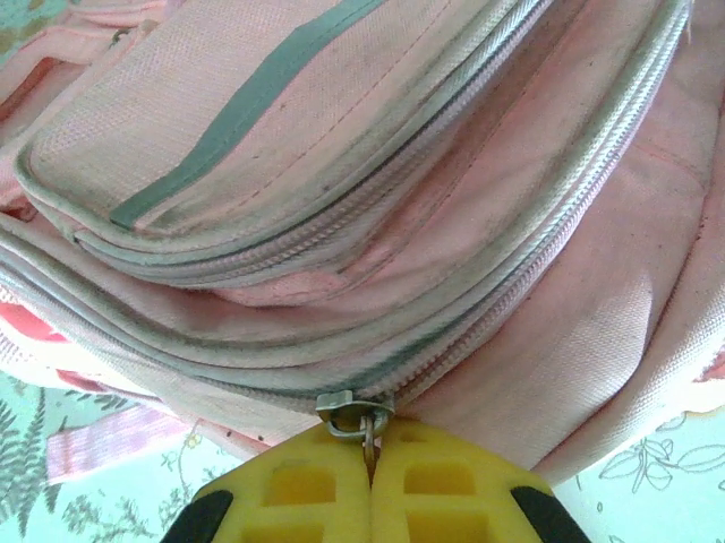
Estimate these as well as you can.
Measured in 3D, the distance from the spot at pixel <655, 438> to the spot at pixel <656, 516> is 2.9 centimetres.
Of the spot at pixel <655, 438> and the spot at pixel <125, 497>, the camera is closer to the spot at pixel <655, 438>.
Comparing the spot at pixel <656, 516> and the spot at pixel <91, 470>, the more distant object is the spot at pixel <91, 470>.
Of the spot at pixel <463, 489> and the spot at pixel <108, 410>, the camera is closer to the spot at pixel <463, 489>.
Along the camera's viewing axis, the spot at pixel <159, 425> is 23.7 centimetres out.
From the spot at pixel <159, 425> to the spot at pixel <463, 489> it is 21.5 centimetres.
